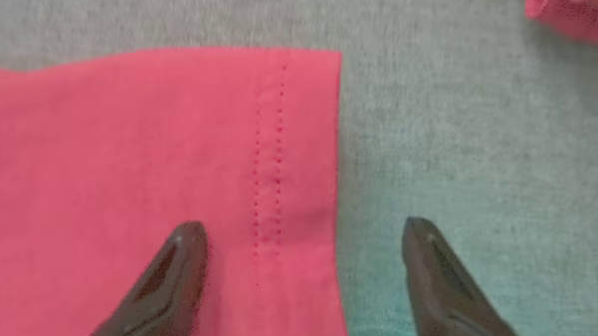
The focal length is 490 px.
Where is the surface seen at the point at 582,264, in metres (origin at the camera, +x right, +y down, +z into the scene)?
(0.076, 0.026, 0.130)

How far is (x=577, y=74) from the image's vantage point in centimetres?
15.0

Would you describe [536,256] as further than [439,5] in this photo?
No

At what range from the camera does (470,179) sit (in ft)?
0.446

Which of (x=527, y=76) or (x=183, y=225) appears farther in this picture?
(x=527, y=76)

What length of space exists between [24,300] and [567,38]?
0.165 m

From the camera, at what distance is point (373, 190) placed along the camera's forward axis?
0.133 m

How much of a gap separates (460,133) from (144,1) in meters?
0.100

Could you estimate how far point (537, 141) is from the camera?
0.463 ft

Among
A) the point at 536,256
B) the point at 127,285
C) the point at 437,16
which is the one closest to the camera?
the point at 127,285

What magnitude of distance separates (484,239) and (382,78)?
0.176 feet

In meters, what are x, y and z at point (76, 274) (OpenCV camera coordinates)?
(-0.047, 0.022, 0.101)

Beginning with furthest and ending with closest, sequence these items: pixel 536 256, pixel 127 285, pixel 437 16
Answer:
1. pixel 437 16
2. pixel 536 256
3. pixel 127 285

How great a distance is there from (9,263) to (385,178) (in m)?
0.092

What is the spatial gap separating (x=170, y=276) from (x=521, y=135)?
106mm

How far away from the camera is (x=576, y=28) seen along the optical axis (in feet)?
0.464

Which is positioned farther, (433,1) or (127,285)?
(433,1)

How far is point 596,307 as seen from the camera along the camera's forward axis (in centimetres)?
12.7

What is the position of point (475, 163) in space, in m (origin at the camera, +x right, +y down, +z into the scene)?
(0.049, -0.001, 0.138)

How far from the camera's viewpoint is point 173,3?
14.9 cm

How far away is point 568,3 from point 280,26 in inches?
3.17

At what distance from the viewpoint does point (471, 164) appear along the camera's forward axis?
0.137 metres

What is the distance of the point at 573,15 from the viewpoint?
0.454 ft
